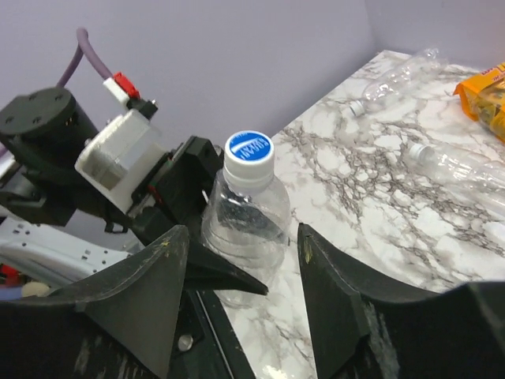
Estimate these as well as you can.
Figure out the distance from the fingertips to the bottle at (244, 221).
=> 6.2 centimetres.
